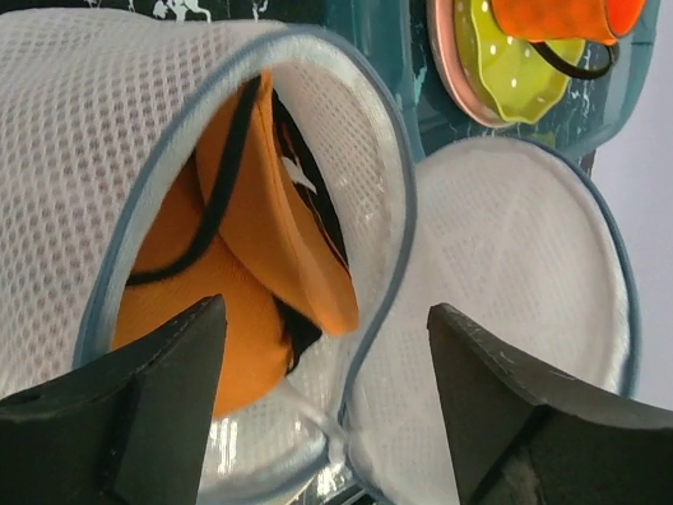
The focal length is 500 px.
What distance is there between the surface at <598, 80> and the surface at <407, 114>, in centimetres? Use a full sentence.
From the surface at <598, 80> to the surface at <407, 114> it is 32.7 centimetres.
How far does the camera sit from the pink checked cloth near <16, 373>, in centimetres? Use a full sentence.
No pink checked cloth in view, so I can't say.
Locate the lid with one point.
<500, 254>
